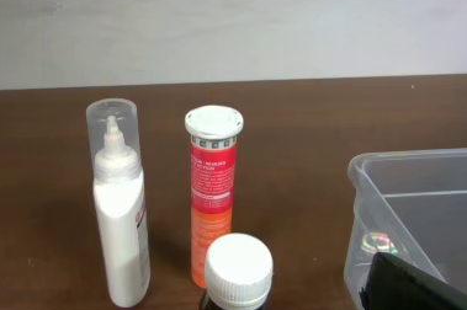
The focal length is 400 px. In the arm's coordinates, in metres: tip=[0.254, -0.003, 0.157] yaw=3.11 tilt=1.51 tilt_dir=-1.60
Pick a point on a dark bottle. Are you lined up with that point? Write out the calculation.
Dark bottle: at (239, 262)
Spot straight below the gripper: below the picture
Gap right in the picture: about 0.028 m
Gap up in the picture: about 0.059 m
Picture right, in the arm's axes = (cos(yaw), sin(yaw)) = (cos(3.11), sin(3.11)) = (-1.000, 0.032)
Picture up, in the arm's axes = (-sin(yaw), cos(yaw)) = (-0.032, -1.000)
Move = gap right * picture right + gap up * picture up = 0.028 * (-1.000, 0.032) + 0.059 * (-0.032, -1.000) = (-0.030, -0.058) m
Goal = tip + move = (0.254, -0.003) + (-0.030, -0.058) = (0.224, -0.061) m
Length of the move = sqrt((-0.030)^2 + (-0.058)^2) = 0.065 m
Lined up (within 0.02 m)? 0.065 >= 0.02, so no
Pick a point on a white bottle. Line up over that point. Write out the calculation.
White bottle: at (118, 183)
Spot straight below the gripper: below the picture
Gap right in the picture: about -0.035 m
Gap up in the picture: about 0.131 m
Picture right, in the arm's axes = (cos(yaw), sin(yaw)) = (cos(3.11), sin(3.11)) = (-1.000, 0.032)
Picture up, in the arm's axes = (-sin(yaw), cos(yaw)) = (-0.032, -1.000)
Move = gap right * picture right + gap up * picture up = -0.035 * (-1.000, 0.032) + 0.131 * (-0.032, -1.000) = (0.031, -0.132) m
Goal = tip + move = (0.254, -0.003) + (0.031, -0.132) = (0.285, -0.135) m
Length of the move = sqrt(0.031^2 + (-0.132)^2) = 0.136 m
Lined up to begin with (within 0.02 m)? 0.136 >= 0.02, so no
